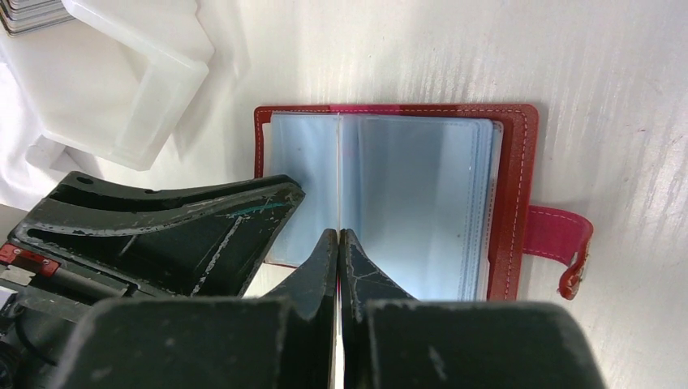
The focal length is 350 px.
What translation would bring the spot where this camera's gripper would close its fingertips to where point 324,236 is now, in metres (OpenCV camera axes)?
(-0.005, -0.001, -0.017)

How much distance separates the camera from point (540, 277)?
150 mm

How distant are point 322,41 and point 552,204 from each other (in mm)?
135

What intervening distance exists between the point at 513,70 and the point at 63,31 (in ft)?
1.03

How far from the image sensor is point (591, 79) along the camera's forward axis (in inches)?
4.85

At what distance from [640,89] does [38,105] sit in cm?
33.4

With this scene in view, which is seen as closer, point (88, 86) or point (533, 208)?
point (533, 208)

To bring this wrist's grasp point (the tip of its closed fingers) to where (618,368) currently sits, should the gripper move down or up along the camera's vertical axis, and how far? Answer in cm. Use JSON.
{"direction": "down", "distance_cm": 5.3}

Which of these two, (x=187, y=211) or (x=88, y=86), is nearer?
(x=187, y=211)

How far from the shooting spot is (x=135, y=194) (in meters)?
0.19

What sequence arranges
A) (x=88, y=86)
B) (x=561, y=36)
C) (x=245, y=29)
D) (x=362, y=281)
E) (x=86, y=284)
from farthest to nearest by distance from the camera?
(x=88, y=86) > (x=245, y=29) > (x=86, y=284) > (x=561, y=36) > (x=362, y=281)

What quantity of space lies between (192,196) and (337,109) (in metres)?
0.09

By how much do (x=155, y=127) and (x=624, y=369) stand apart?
0.940 feet

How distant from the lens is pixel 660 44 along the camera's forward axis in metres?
0.11

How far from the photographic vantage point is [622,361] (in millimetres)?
140

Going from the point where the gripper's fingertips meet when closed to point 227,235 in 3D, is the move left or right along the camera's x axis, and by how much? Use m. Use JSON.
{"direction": "left", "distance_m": 0.059}

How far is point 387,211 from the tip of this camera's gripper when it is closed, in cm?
3.9

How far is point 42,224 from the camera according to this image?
5.64 inches

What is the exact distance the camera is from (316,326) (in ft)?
0.14

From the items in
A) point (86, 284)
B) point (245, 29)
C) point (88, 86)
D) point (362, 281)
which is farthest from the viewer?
point (88, 86)

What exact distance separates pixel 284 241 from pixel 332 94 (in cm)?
9.6

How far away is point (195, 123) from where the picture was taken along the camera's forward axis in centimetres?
26.8

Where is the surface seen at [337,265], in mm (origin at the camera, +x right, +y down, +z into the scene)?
(-1, 21, 104)

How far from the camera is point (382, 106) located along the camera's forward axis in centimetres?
17.2

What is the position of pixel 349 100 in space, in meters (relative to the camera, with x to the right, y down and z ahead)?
(0.004, -0.050, 0.184)

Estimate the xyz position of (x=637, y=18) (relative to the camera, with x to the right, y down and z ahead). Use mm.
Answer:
(96, -58, 113)

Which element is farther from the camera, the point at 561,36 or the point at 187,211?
the point at 187,211
